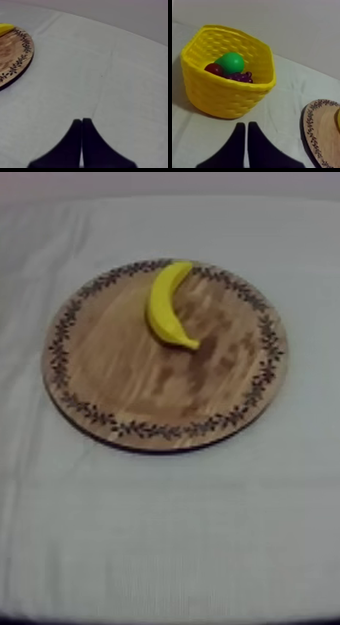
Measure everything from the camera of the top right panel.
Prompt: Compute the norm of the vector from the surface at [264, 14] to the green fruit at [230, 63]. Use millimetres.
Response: 303

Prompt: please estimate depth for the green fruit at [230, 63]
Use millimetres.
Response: 426

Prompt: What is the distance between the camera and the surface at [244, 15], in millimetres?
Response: 628

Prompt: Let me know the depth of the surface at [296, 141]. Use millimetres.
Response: 368

